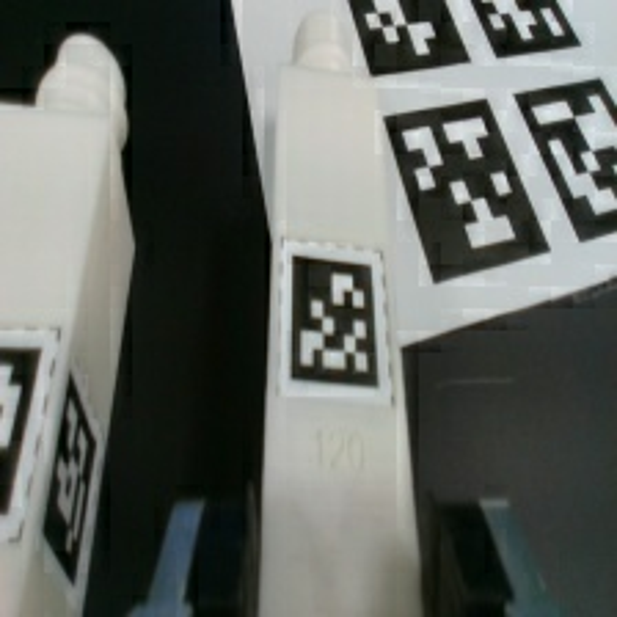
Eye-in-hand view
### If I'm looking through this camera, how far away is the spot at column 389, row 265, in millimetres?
The depth is 108mm.

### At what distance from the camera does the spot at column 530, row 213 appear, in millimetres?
I'd estimate 162mm.

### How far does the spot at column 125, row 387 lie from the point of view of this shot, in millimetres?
Somewhere near 121mm.

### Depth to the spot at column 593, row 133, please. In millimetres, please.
It's roughly 183mm from the lens.

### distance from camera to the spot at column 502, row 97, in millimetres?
Its depth is about 185mm.

